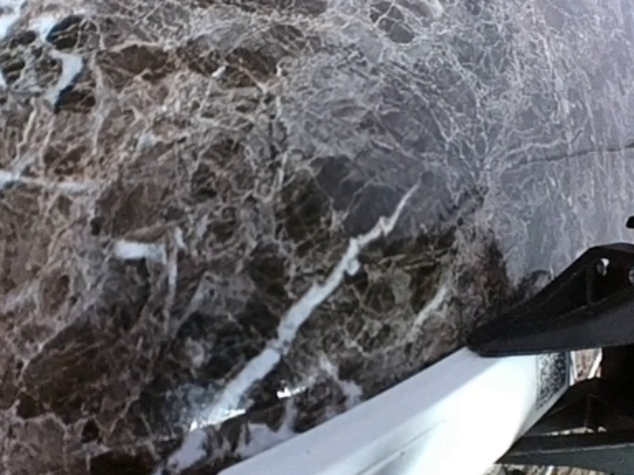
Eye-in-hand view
Is the point at (608, 353) more distant from the camera than 10 centimeters? Return a boolean.
Answer: True
Looking at this photo, what's the depth of the point at (229, 275)?
Answer: 10.6 centimeters
what depth is the point at (521, 143) at
Answer: 18.6 centimeters
Which of the point at (400, 39) and the point at (288, 457) is at the greater distance from the camera?
Answer: The point at (400, 39)
whether the point at (415, 28) is farther from the viewer than the point at (508, 300)
Return a boolean.
Answer: False
how far is it the point at (415, 28) to the point at (508, 300)
Answer: 10.9 centimeters
Could you work out the distance between the point at (288, 457) and the point at (521, 143)?
Answer: 15.8 centimeters
